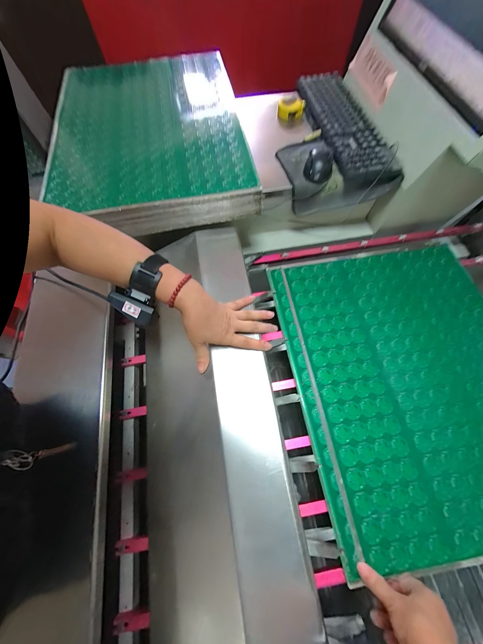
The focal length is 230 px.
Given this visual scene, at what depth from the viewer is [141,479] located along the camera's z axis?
0.391m

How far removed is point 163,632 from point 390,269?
730 mm

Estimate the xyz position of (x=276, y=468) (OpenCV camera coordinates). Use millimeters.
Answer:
(49, 204, 322)

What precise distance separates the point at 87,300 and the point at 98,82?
59.7 centimetres

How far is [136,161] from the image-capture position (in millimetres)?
452

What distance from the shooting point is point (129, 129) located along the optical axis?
50.3 centimetres

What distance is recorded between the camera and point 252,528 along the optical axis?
297 mm

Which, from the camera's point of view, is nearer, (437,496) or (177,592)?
(177,592)

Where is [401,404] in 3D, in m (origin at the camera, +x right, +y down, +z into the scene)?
(0.288, 0.149, 0.419)

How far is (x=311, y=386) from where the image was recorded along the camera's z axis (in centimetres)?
43.4

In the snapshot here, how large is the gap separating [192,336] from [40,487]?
0.742ft

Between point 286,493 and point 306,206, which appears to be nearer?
point 286,493

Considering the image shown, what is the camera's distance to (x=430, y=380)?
435 millimetres

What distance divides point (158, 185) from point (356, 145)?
0.468 m

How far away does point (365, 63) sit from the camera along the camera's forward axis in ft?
2.052

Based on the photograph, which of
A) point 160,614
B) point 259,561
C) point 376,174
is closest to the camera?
point 259,561

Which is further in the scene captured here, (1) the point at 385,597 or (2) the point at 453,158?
(2) the point at 453,158

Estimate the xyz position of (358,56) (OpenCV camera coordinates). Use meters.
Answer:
(0.321, -0.731, 0.639)

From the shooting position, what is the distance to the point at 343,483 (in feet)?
1.233

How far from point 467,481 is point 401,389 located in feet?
0.517

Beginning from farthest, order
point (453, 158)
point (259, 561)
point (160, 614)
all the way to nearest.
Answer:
point (453, 158) > point (160, 614) > point (259, 561)

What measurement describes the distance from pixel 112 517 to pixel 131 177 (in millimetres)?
617

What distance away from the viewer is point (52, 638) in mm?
306
